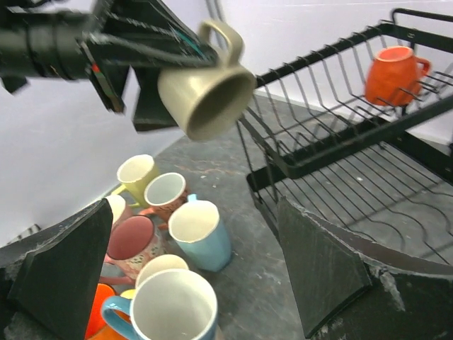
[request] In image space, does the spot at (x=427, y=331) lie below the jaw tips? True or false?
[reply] True
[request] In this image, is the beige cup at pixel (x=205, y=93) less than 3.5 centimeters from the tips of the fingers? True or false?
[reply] False
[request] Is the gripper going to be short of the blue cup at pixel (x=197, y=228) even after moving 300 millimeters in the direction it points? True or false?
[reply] False
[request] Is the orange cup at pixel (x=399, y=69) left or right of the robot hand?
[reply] Right
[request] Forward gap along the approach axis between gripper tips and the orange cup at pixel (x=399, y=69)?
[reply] Roughly 0.241 meters
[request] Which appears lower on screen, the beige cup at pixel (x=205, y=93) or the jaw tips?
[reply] The jaw tips
